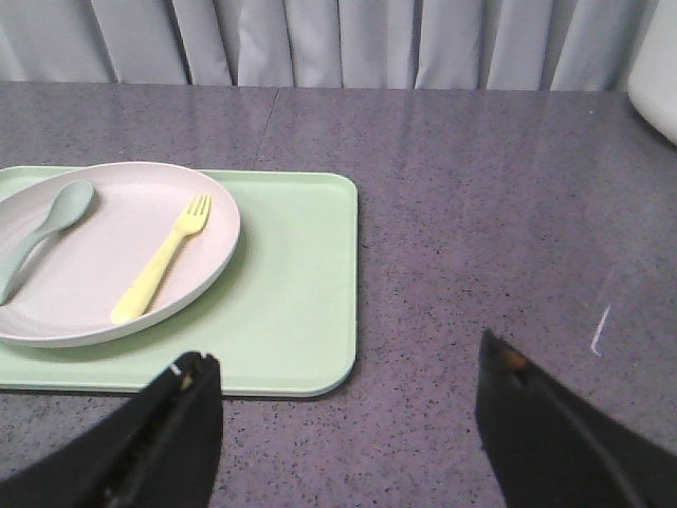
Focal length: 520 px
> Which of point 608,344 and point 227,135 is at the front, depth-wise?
point 608,344
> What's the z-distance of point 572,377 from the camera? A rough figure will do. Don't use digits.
thirty-five centimetres
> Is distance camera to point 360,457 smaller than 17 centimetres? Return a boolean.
false
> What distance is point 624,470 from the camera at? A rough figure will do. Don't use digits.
seven centimetres
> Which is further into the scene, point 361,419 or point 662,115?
point 662,115
